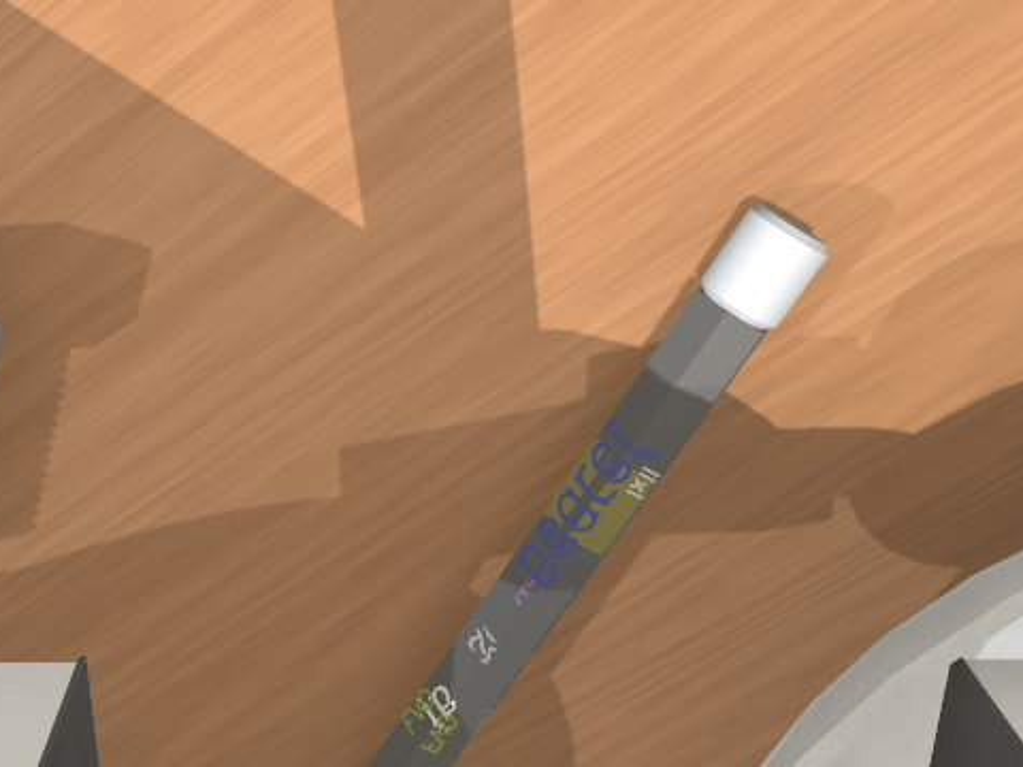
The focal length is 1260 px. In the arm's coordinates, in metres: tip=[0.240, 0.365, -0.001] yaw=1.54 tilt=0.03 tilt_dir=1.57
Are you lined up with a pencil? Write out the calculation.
Pencil: pixel (610, 482)
Spot straight below the gripper: (479, 555)
Error right in the picture ~ 0.015 m
Error up in the picture ~ 0.016 m
Picture right, in the arm's axes = (cos(yaw), sin(yaw)) = (cos(1.54), sin(1.54)) = (0.031, 1.000)
Picture up, in the arm's axes = (-sin(yaw), cos(yaw)) = (-1.000, 0.031)
Move = error right * picture right + error up * picture up = 0.015 * (0.031, 1.000) + 0.016 * (-1.000, 0.031) = (-0.016, 0.015) m
Target = tip + move = (0.240, 0.365) + (-0.016, 0.015) = (0.224, 0.380) m
Length of the move = sqrt((-0.016)**2 + 0.015**2) = 0.022 m
Lined up (within 0.02 m)? 0.022 >= 0.02, so no
